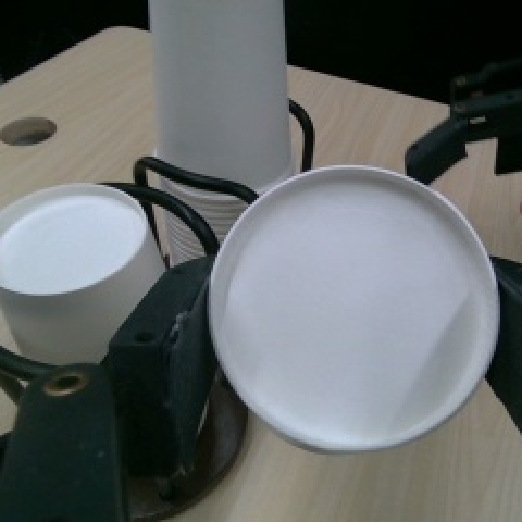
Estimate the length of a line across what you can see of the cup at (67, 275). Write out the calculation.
Real size: about 5.3 cm
Endpoints: (0, 309), (150, 236)
Size in pixels = sqrt((150 - 0)^2 + (309 - 236)^2) = 167 px
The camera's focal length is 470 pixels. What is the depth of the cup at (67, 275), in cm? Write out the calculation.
Distance = focal length * real size / size in pixels = 470 * 5.3 / 167 = 14.9 cm
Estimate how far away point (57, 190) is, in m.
0.171
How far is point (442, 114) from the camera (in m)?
0.524
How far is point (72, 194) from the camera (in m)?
0.174
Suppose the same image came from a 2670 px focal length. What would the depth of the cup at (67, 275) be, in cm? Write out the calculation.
Distance = focal length * real size / size in pixels = 2670 * 5.3 / 167 = 84.7 cm
